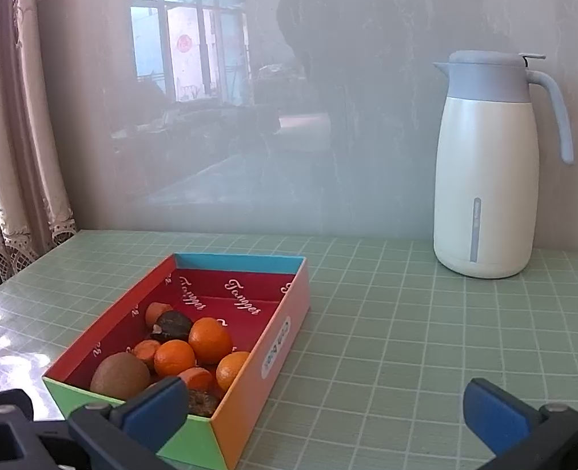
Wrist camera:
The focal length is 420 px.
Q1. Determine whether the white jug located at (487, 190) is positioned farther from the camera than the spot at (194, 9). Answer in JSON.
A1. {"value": false}

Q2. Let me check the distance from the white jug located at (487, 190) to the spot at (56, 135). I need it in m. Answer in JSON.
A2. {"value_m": 0.814}

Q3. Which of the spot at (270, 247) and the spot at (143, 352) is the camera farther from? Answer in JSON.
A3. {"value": "spot at (270, 247)"}

